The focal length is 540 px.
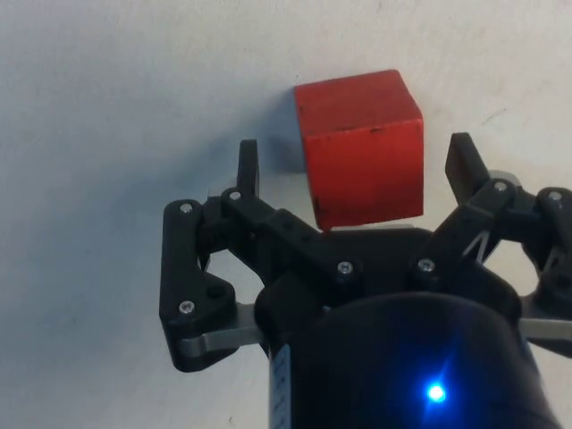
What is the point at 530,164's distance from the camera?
295 mm

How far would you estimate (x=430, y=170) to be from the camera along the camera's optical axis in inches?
11.55

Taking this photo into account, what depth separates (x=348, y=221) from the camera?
24.4 centimetres

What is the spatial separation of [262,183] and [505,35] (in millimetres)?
137

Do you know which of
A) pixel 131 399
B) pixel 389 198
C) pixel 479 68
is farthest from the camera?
pixel 131 399

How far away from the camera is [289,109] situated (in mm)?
267

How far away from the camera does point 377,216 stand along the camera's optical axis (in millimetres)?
243

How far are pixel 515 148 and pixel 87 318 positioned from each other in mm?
272

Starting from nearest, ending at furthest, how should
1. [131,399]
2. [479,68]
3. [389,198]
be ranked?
[389,198]
[479,68]
[131,399]

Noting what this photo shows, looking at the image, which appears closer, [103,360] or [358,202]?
[358,202]

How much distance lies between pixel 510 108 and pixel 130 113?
0.187 metres

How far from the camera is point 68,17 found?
0.234 metres

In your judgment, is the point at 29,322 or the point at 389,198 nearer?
the point at 389,198

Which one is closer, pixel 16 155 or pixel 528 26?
pixel 528 26

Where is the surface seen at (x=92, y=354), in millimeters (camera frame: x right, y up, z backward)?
(-131, -87, -366)

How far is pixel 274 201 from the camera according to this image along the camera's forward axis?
29.9 centimetres

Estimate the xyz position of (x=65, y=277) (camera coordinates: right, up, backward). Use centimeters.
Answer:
(-13.1, -3.2, -32.4)

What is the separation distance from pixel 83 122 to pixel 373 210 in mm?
145

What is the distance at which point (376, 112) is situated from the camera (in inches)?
8.97

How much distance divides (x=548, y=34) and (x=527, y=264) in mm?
147

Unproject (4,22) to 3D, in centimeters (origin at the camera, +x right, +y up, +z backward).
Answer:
(-12.1, 8.6, -23.4)

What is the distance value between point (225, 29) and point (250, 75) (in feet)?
0.078

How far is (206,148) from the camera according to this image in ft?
0.908
